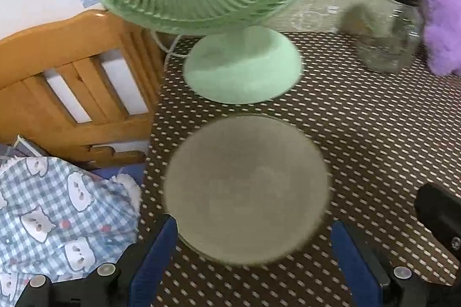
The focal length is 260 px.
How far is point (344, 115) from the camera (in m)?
0.30
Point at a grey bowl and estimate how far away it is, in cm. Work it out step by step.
Pixel: (245, 188)
Endpoints: (163, 190), (330, 190)
Apparent size = 330 - 163 = 167 px
True size ≈ 11.8 cm
Depth = focal length × true size / apparent size = 260 × 11.8 / 167 = 18.4 cm
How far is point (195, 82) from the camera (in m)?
0.33
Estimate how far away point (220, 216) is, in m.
0.17
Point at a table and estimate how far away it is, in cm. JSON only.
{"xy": [396, 151], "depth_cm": 26.7}
